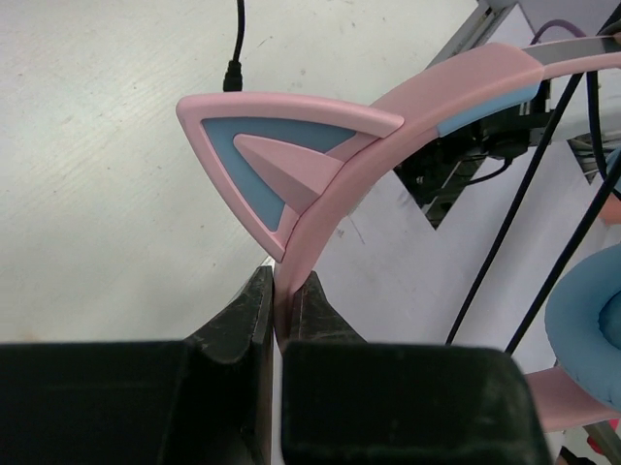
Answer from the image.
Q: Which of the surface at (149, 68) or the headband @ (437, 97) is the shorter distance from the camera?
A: The headband @ (437, 97).
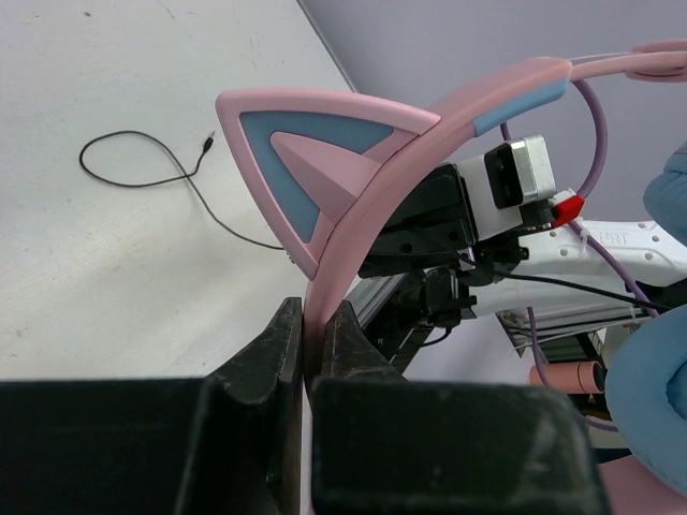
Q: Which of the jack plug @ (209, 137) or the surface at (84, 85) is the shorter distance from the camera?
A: The surface at (84, 85).
